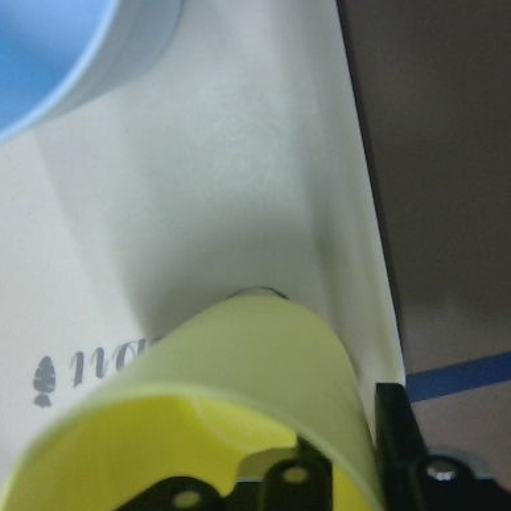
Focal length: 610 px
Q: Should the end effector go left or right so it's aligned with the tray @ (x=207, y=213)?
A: Left
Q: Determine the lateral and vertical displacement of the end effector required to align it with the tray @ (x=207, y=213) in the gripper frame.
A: Left 4.2 cm, then up 5.1 cm
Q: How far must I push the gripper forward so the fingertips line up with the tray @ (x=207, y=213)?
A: 3.0 cm
